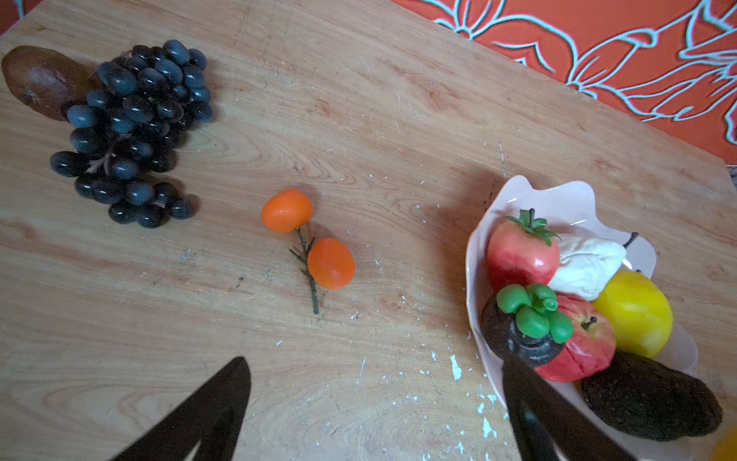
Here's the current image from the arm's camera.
1. Estimate the distance from the camera to the stem at pixel (313, 287). Reply in plain English.
The camera is separated from the stem at pixel (313, 287) by 235 mm.
2. Say how far the stem at pixel (313, 287) is from the spot at pixel (606, 287). Reply in plain English.
Going straight from the stem at pixel (313, 287) to the spot at pixel (606, 287) covers 290 mm.
3. How far from the camera would you say the spot at pixel (606, 287) is? Reply in plain English.
From where the picture was taken, the spot at pixel (606, 287) is about 260 mm away.
4. Check whether the distance from the camera to the spot at pixel (678, 421) exceeds 80 mm.
Yes
5. What's the z-distance of the spot at pixel (665, 131) from the camera? Reply in plain English.
Measured from the camera, the spot at pixel (665, 131) is 524 mm away.
6. Is the spot at pixel (272, 326) out past 500 mm from the camera?
No
7. Would you say the spot at pixel (106, 268) sits under 440 mm away from the camera?
Yes
8. Depth estimate for the spot at pixel (620, 374), please. Reply in plain English.
The spot at pixel (620, 374) appears at a camera distance of 217 mm.
